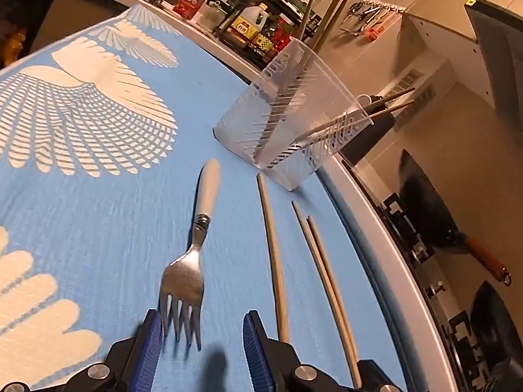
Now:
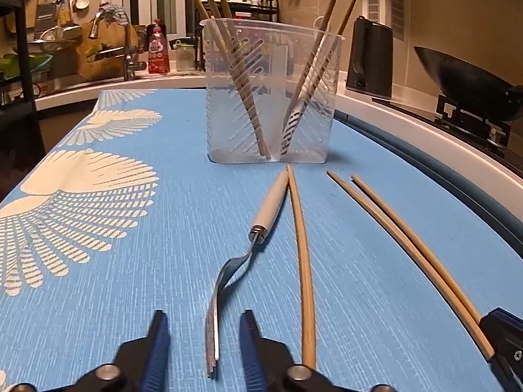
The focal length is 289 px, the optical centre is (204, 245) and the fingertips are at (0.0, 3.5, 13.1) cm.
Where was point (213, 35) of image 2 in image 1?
[292, 53]
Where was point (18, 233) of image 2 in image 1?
[49, 104]
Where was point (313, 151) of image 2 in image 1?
[288, 178]
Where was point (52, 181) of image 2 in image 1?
[84, 68]
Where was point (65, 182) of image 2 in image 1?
[97, 79]
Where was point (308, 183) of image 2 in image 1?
[277, 202]
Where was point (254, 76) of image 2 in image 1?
[293, 103]
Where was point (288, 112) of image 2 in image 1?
[292, 141]
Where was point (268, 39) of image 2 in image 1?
[322, 84]
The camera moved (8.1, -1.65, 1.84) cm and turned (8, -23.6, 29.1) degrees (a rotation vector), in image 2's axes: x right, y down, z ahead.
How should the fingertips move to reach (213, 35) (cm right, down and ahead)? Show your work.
In image 1: (292, 53)
Lens distortion: significant, but it mostly cancels in the depth
With the camera's turn undone = (292, 53) rotated by (-8, 23.6, -29.1) degrees = (314, 34)
Shift in x = 314 - 213 = 101 px
Pixels from centre = 314 - 204 = 110 px
Depth = (focal length * move right - pixels from centre * move ahead) / shift = (289 * 8.1 - 110 * 1.84) / 101 = (2340.9 - 202.4) / 101 = 2138.5 / 101 = 21.2 cm
Right of the camera ~ 0.8 cm
Down from the camera ~ -19.1 cm
From the fingertips = (right, down, depth) - fingertips = (0.8, -19.1, 21.2) - (0.0, 3.5, 13.1) = (0.8, -22.6, 8.1) cm
Between the fingers? no
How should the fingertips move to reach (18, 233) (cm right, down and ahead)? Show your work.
In image 1: (49, 104)
Lens distortion: significant, but it mostly cancels in the depth
With the camera's turn undone = (49, 104) rotated by (-8, 23.6, -29.1) degrees = (150, 215)
Shift in x = 150 - 18 = 132 px
Pixels from centre = 150 - 204 = -54 px
Depth = (focal length * move right - pixels from centre * move ahead) / shift = (289 * 8.1 - (-54) * 1.84) / 132 = (2340.9 - (-99.36)) / 132 = 2440.26 / 132 = 18.5 cm
Right of the camera ~ -14.1 cm
Down from the camera ~ -0.9 cm
From the fingertips = (right, down, depth) - fingertips = (-14.1, -0.9, 18.5) - (0.0, 3.5, 13.1) = (-14.1, -4.4, 5.4) cm
Between the fingers? no
